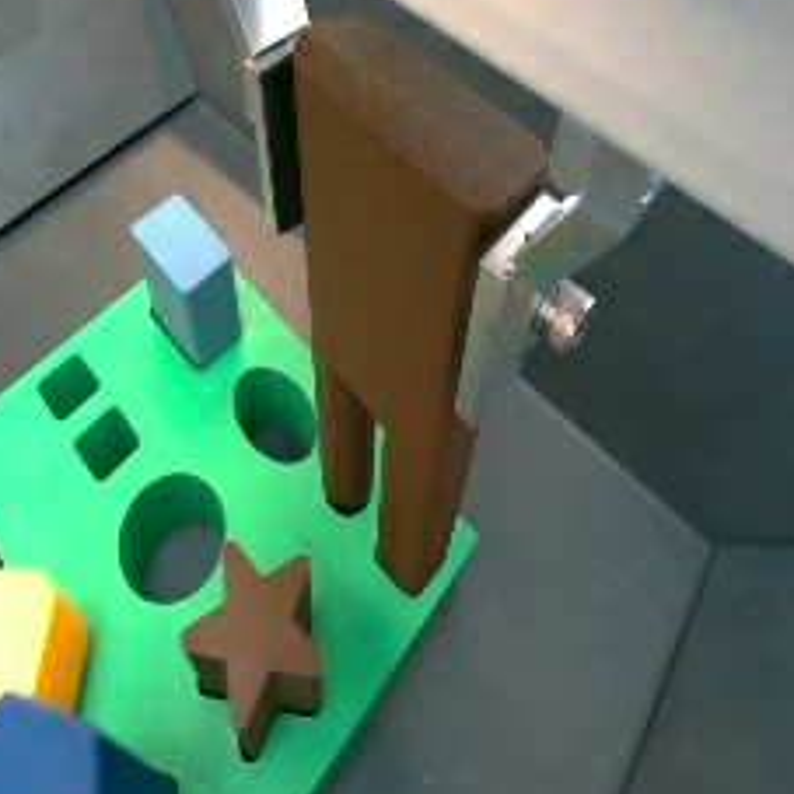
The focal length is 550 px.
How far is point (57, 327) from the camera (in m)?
0.382
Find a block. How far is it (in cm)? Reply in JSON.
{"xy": [187, 267], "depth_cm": 28.1}
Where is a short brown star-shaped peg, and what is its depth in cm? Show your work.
Pixel: (253, 652)
Opposite edges: (191, 656), (310, 643)
Apparent span = √((310 − 191)² + (656 − 643)²) = 120 px
Physical span ≈ 4.4 cm
Depth = focal length × physical span ÷ apparent span = 550 × 4.4 ÷ 120 = 20.2 cm
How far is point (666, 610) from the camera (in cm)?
32.5
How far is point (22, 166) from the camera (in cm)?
41.9
